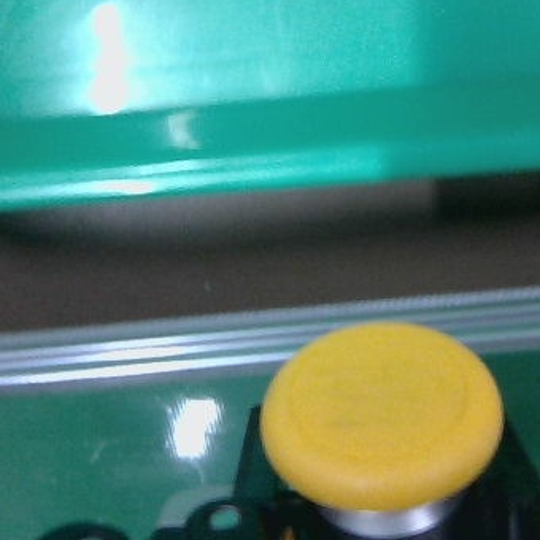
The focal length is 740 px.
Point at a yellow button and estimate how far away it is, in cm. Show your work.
Position in the image: (383, 420)
Edge pixels: (262, 416), (502, 416)
Span in the image = 502 − 262 = 240 px
True span ≈ 3.9 cm
Distance from the camera = focal length × true span / span in the image = 740 × 3.9 / 240 = 12.0 cm
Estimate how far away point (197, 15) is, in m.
0.258
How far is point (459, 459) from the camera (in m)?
0.110
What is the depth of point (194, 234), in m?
0.277
